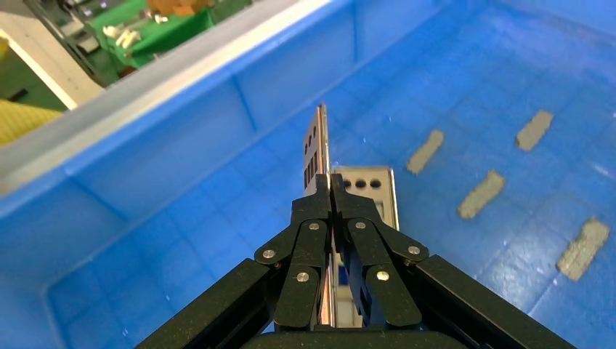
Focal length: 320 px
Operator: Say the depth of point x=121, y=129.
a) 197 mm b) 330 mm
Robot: a)
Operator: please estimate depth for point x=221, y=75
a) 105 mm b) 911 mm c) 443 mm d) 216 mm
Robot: d)
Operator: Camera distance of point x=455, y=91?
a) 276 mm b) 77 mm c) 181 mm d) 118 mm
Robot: a)
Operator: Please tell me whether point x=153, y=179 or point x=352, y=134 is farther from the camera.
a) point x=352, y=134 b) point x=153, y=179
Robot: a)
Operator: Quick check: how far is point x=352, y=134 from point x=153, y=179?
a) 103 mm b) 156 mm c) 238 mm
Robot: b)
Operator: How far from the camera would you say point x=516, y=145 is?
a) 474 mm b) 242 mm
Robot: b)
